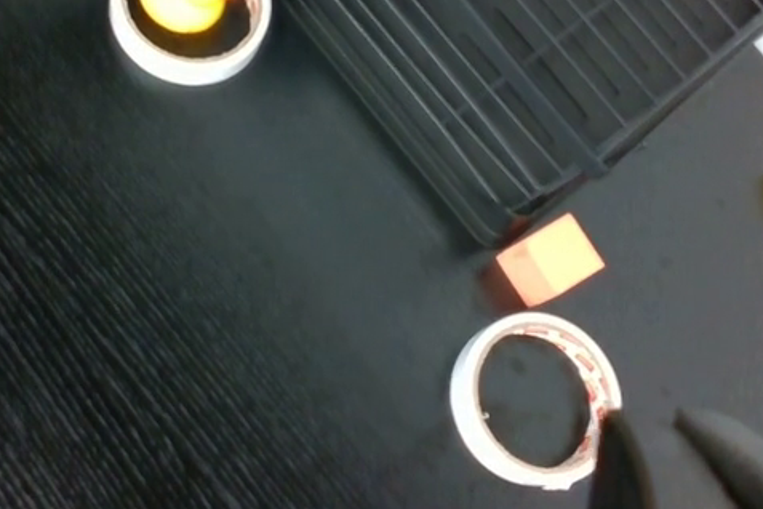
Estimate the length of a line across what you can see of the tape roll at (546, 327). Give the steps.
Actual span ≈ 9.6 cm
Opposite edges: (498, 476), (565, 322)
Span in pixels = √((565 − 498)² + (476 − 322)²) = 168 px
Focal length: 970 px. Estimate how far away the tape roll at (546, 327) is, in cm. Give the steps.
Depth = focal length × actual span / span in pixels = 970 × 9.6 / 168 = 55.4 cm
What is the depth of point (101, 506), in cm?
48.8
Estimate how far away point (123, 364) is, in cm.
51.0
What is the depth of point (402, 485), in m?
0.526
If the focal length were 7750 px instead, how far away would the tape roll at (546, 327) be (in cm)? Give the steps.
Depth = focal length × actual span / span in pixels = 7750 × 9.6 / 168 = 442.9 cm
